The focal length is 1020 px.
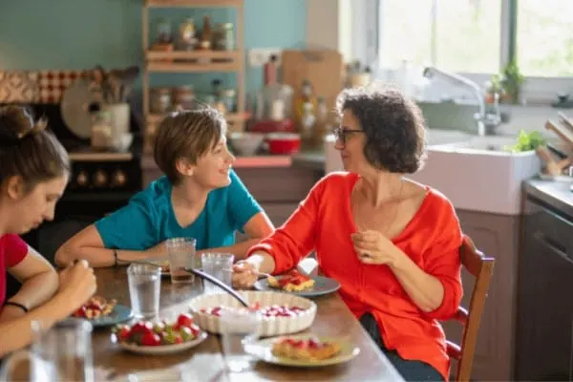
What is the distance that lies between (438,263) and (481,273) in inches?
6.4

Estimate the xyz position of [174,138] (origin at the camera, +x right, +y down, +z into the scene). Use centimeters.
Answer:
(-31, -15, 284)

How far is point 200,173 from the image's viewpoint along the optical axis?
2836mm

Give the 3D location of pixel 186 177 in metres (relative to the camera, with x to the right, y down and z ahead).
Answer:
(-0.28, -0.04, 2.88)

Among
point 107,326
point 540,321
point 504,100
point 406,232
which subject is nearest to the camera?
point 107,326

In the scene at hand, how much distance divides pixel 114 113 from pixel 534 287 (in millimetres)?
1936

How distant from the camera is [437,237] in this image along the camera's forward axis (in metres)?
2.50

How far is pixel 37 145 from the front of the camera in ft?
6.75

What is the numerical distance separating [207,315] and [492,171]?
1835 mm

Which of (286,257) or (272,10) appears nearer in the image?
(286,257)

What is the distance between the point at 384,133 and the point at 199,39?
7.13 ft

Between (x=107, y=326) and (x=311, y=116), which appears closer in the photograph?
(x=107, y=326)

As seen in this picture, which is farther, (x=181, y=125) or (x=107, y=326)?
(x=181, y=125)

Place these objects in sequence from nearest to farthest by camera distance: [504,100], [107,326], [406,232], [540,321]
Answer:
1. [107,326]
2. [406,232]
3. [540,321]
4. [504,100]

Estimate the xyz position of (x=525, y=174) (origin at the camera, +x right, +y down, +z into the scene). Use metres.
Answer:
(0.86, -0.06, 3.65)

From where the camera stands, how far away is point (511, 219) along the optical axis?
11.9ft

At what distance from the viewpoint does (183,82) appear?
472cm

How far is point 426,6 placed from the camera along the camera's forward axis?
4578mm

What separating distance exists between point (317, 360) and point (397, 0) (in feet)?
10.2

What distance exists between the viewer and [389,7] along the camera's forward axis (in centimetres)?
474

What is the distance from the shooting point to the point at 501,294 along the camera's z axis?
3.69 meters

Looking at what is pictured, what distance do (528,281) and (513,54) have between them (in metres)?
1.18

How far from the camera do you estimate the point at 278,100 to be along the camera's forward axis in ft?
15.1
